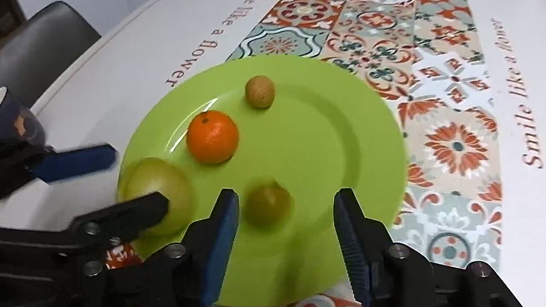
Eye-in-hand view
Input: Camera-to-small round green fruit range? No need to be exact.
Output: 7 in
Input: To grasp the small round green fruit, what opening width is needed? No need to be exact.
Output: 1 in
